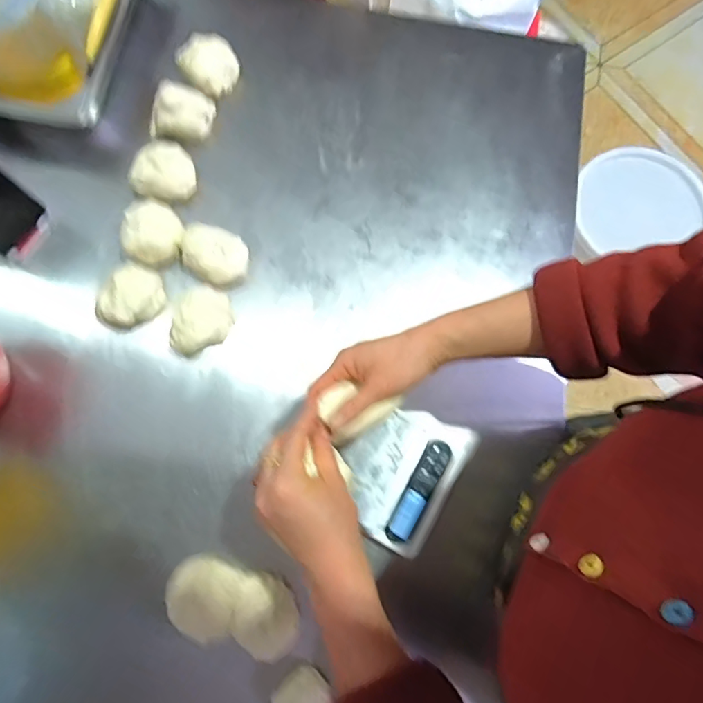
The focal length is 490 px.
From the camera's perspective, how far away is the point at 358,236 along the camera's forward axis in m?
0.609

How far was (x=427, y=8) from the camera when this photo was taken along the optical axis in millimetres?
781

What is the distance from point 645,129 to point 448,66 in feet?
4.169

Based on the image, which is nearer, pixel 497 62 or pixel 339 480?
pixel 339 480

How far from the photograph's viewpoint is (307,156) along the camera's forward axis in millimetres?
642

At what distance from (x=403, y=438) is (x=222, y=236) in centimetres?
31.2

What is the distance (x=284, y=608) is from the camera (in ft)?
1.593

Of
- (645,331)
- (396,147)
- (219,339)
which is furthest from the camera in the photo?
(396,147)

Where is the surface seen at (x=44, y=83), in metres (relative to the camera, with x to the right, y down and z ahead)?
(-0.359, -0.314, 0.571)

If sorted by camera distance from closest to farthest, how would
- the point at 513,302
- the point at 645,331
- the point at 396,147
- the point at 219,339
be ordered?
the point at 645,331, the point at 513,302, the point at 219,339, the point at 396,147

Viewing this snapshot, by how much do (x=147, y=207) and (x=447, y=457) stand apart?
1.498 ft

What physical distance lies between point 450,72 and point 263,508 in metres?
0.612

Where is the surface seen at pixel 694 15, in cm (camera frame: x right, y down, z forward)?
(113.2, -110.9, 161.1)

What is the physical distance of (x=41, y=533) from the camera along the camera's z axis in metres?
0.644

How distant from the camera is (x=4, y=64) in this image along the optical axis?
0.544 meters

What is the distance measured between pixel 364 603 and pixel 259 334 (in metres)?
0.353

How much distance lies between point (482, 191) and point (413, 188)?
0.091 metres

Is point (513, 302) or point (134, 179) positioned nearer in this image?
point (513, 302)

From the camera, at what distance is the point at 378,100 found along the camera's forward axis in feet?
2.125

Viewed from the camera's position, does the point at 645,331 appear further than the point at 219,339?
No

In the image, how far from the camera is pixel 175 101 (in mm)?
601

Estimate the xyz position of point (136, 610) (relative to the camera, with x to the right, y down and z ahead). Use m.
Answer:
(-0.304, 0.366, 0.690)

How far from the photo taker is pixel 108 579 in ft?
2.233
